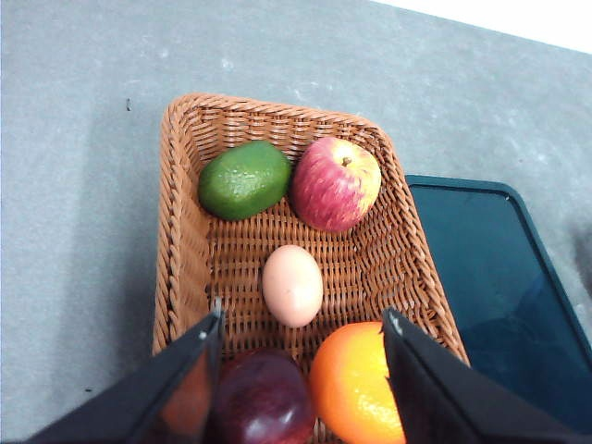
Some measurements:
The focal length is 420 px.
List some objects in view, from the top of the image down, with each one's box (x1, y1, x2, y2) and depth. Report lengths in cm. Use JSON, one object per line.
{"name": "brown wicker basket", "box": [154, 93, 467, 373], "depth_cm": 34.4}
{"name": "red apple", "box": [290, 137, 381, 232], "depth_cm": 31.7}
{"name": "green avocado", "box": [198, 141, 291, 220], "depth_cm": 31.0}
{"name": "dark teal tray", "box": [407, 176, 592, 433], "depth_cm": 39.0}
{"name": "brown egg", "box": [263, 245, 323, 327], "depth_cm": 29.2}
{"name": "orange fruit", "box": [309, 322, 405, 444], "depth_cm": 24.6}
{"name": "red apple", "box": [204, 349, 315, 444], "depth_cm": 22.4}

